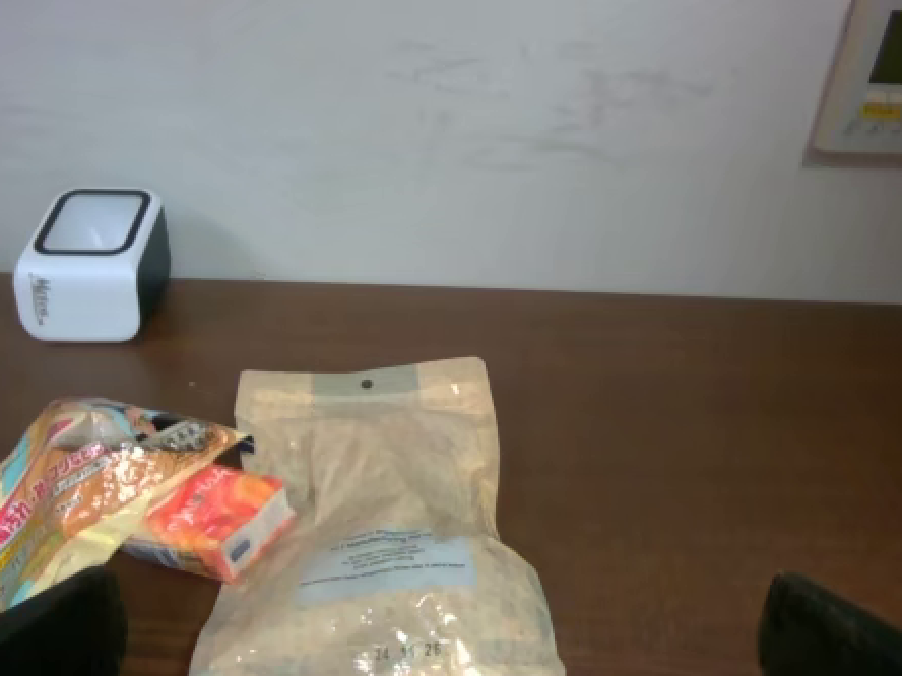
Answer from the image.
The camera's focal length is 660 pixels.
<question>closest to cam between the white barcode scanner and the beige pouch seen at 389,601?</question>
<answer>The beige pouch.</answer>
